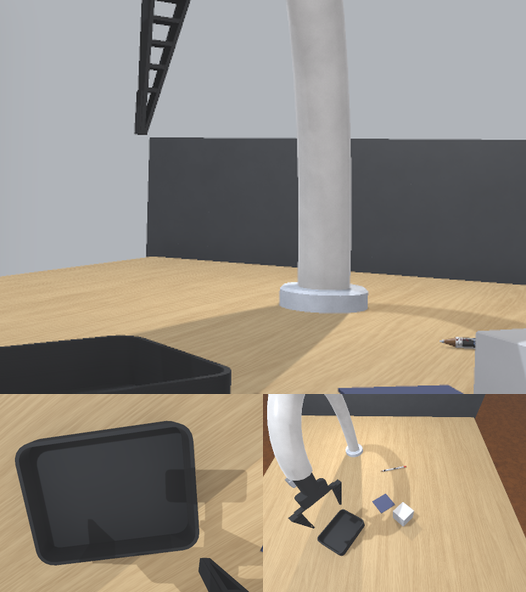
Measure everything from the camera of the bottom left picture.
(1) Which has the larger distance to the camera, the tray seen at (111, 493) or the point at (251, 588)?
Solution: the point at (251, 588)
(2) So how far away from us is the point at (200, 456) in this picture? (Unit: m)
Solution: 0.263 meters
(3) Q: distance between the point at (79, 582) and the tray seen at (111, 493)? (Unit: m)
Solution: 0.106 meters
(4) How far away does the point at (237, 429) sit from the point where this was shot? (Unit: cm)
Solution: 25.8 centimeters
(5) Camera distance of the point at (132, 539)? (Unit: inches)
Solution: 11.0 inches
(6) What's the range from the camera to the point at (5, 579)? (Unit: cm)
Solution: 29.3 centimeters
